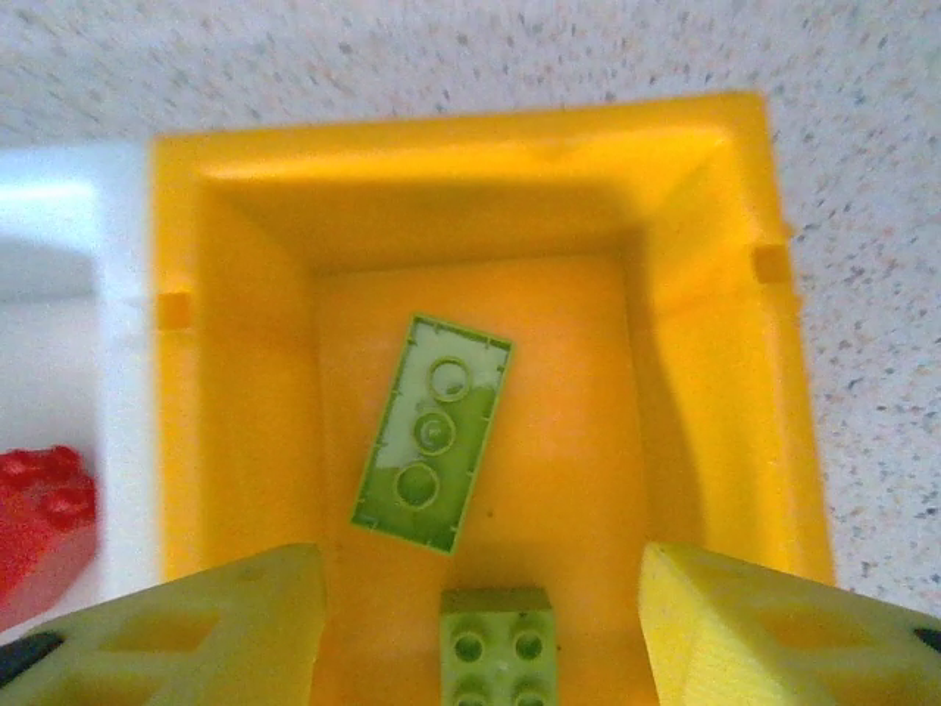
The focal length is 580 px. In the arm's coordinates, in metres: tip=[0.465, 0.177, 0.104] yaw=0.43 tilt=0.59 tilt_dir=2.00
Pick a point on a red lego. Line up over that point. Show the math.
Red lego: at (47, 489)
Spot straight below the gripper: (479, 508)
Offset right in the picture ≈ -0.117 m
Offset up in the picture ≈ 0.009 m
Picture right, in the arm's axes = (cos(yaw), sin(yaw)) = (cos(0.43), sin(0.43)) = (0.909, 0.417)
Picture up, in the arm's axes = (-sin(yaw), cos(yaw)) = (-0.417, 0.909)
Move = offset right × picture right + offset up × picture up = -0.117 × (0.909, 0.417) + 0.009 × (-0.417, 0.909) = (-0.110, -0.041) m
Goal = tip + move = (0.465, 0.177) + (-0.110, -0.041) = (0.355, 0.136) m
Length of the move = √((-0.110)² + (-0.041)²) = 0.117 m
Lined up already (within 0.02 m)? 0.117 ≥ 0.02, so no
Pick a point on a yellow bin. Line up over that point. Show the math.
Yellow bin: at (609, 239)
Spot straight below the gripper: (479, 508)
Offset right in the picture ≈ 0.039 m
Offset up in the picture ≈ 0.077 m
Picture right, in the arm's axes = (cos(yaw), sin(yaw)) = (cos(0.43), sin(0.43)) = (0.909, 0.417)
Picture up, in the arm's axes = (-sin(yaw), cos(yaw)) = (-0.417, 0.909)
Move = offset right × picture right + offset up × picture up = 0.039 × (0.909, 0.417) + 0.077 × (-0.417, 0.909) = (0.003, 0.086) m
Goal = tip + move = (0.465, 0.177) + (0.003, 0.086) = (0.468, 0.263) m
Length of the move = √(0.003² + 0.086²) = 0.086 m
Lined up already (within 0.02 m)? 0.086 ≥ 0.02, so no
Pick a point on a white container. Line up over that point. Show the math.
White container: at (77, 341)
Spot straight below the gripper: (479, 508)
Offset right in the picture ≈ -0.129 m
Offset up in the picture ≈ 0.052 m
Picture right, in the arm's axes = (cos(yaw), sin(yaw)) = (cos(0.43), sin(0.43)) = (0.909, 0.417)
Picture up, in the arm's axes = (-sin(yaw), cos(yaw)) = (-0.417, 0.909)
Move = offset right × picture right + offset up × picture up = -0.129 × (0.909, 0.417) + 0.052 × (-0.417, 0.909) = (-0.139, -0.007) m
Goal = tip + move = (0.465, 0.177) + (-0.139, -0.007) = (0.326, 0.170) m
Length of the move = √((-0.139)² + (-0.007)²) = 0.139 m
Lined up already (within 0.02 m)? 0.139 ≥ 0.02, so no
